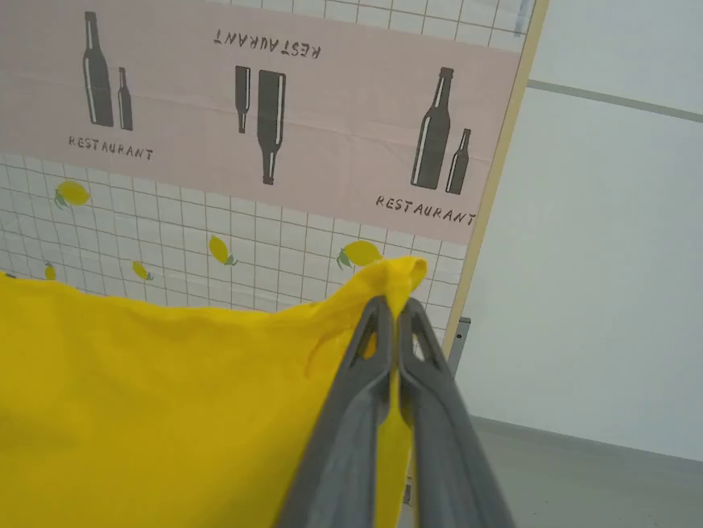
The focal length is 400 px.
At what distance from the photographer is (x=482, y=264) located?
2.854 ft

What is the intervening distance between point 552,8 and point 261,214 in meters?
0.636

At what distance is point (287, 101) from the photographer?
66.4 cm

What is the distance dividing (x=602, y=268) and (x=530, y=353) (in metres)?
0.261

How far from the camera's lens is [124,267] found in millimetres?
864

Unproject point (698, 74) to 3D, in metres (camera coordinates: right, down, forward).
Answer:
(0.623, -0.342, 0.657)

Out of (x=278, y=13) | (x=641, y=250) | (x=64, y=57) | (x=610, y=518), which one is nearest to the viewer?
(x=278, y=13)

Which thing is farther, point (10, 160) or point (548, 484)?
point (548, 484)

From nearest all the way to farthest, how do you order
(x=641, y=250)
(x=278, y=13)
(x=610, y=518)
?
(x=278, y=13)
(x=641, y=250)
(x=610, y=518)

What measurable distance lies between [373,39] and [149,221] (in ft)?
1.769

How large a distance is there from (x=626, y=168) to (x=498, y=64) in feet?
1.226

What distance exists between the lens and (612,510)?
0.909 m

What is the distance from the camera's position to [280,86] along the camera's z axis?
657mm

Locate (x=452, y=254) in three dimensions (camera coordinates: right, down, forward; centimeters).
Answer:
(18.2, -1.7, 70.7)

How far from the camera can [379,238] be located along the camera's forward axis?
2.377 feet

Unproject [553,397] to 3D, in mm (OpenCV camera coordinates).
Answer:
(516, 340, 970)

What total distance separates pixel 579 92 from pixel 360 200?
18.06 inches

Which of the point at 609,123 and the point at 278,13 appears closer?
the point at 278,13

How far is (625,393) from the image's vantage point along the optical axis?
92.5 centimetres

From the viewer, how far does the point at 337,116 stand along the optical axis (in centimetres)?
65.7

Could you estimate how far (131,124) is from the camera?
733 mm

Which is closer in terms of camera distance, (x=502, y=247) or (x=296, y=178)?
(x=296, y=178)

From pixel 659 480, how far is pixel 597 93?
103.4cm
